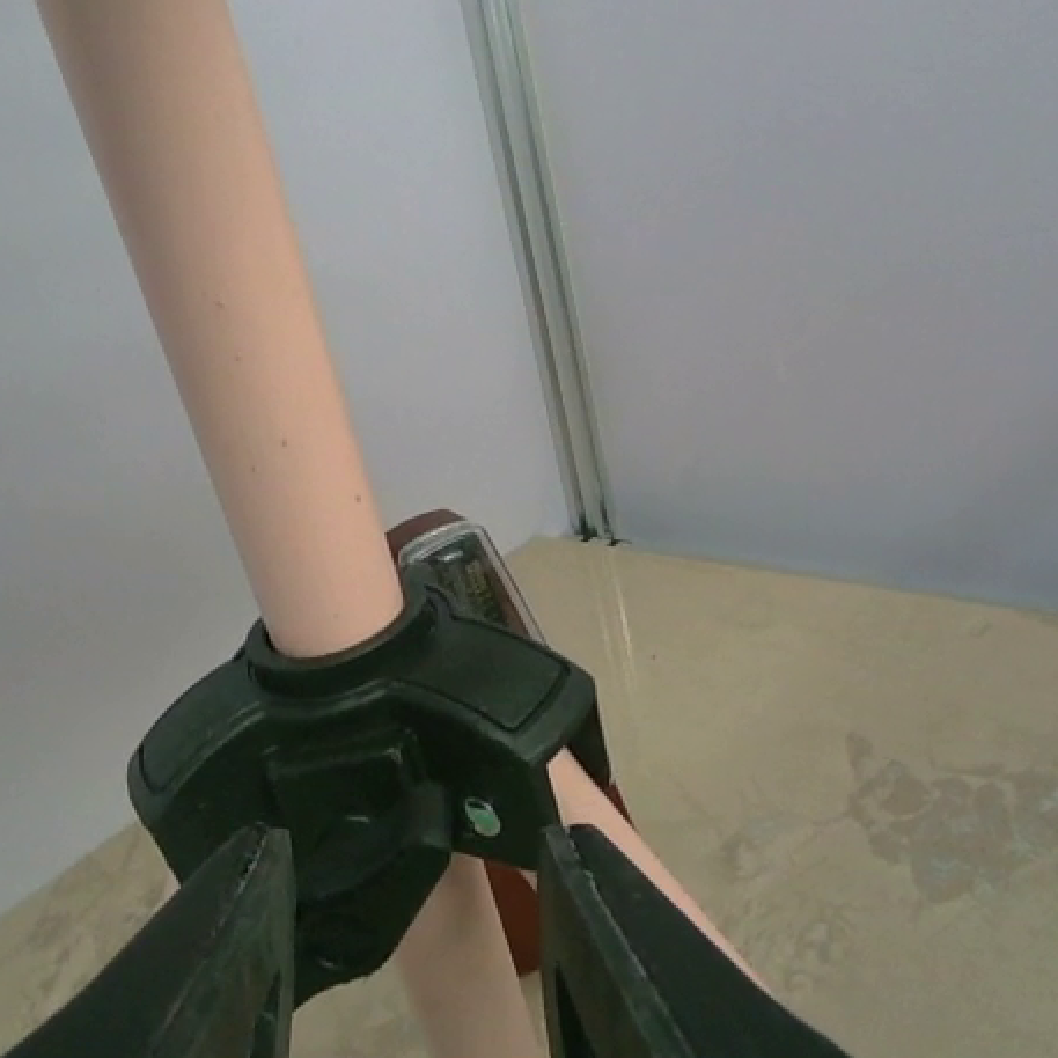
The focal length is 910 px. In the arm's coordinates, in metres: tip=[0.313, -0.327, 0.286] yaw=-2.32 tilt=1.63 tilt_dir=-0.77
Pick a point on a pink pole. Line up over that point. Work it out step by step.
Pink pole: at (151, 68)
Going straight down, the gripper lands: below the picture
Error right in the picture ≈ -0.005 m
Error up in the picture ≈ 0.026 m
Picture right, in the arm's axes = (cos(yaw), sin(yaw)) = (cos(-2.32), sin(-2.32)) = (-0.681, -0.732)
Picture up, in the arm's axes = (-sin(yaw), cos(yaw)) = (0.732, -0.681)
Move = error right * picture right + error up * picture up = -0.005 * (-0.681, -0.732) + 0.026 * (0.732, -0.681) = (0.022, -0.014) m
Goal = tip + move = (0.313, -0.327) + (0.022, -0.014) = (0.335, -0.341) m
Length of the move = sqrt(0.022^2 + (-0.014)^2) = 0.026 m
Already lined up (within 0.02 m)? 0.026 >= 0.02, so no
